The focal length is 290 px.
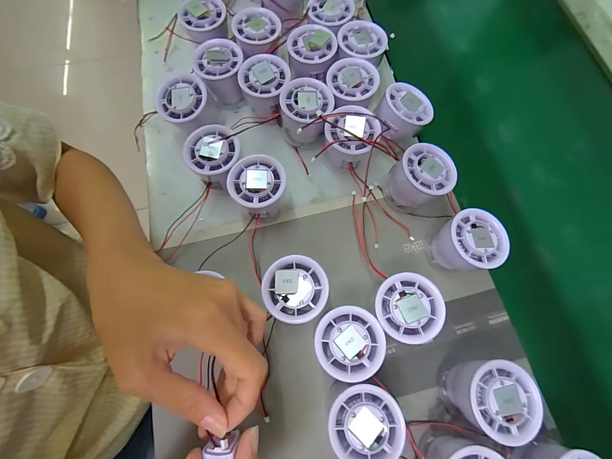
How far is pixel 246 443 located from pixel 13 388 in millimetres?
205

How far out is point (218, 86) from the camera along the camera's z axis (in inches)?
13.01

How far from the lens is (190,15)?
33.7cm

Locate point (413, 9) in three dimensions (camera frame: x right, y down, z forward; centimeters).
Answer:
(19.2, -39.1, 50.9)

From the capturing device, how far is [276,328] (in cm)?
28.1

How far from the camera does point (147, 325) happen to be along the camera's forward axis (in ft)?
0.522

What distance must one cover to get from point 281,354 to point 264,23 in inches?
14.51

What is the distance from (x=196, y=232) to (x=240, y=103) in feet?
0.577

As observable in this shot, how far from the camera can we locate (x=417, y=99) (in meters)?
0.312

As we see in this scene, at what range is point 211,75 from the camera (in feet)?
1.050

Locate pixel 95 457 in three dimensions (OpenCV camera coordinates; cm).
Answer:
(-24.5, 26.6, 33.4)

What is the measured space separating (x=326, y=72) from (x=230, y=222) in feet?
0.680

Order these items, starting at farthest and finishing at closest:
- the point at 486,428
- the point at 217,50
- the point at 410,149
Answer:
1. the point at 217,50
2. the point at 410,149
3. the point at 486,428

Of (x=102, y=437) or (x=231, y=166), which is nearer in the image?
(x=231, y=166)

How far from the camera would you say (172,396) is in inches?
6.29

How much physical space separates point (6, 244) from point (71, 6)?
2.282 m

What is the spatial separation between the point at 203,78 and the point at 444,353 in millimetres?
385

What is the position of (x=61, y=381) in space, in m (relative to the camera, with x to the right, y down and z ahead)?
(-0.221, 0.138, 0.259)

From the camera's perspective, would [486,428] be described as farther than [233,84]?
No

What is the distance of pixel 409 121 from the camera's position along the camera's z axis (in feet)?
0.985

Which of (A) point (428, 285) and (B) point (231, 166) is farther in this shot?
(B) point (231, 166)

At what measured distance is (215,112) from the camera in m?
0.361

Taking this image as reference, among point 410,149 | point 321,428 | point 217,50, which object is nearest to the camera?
point 321,428
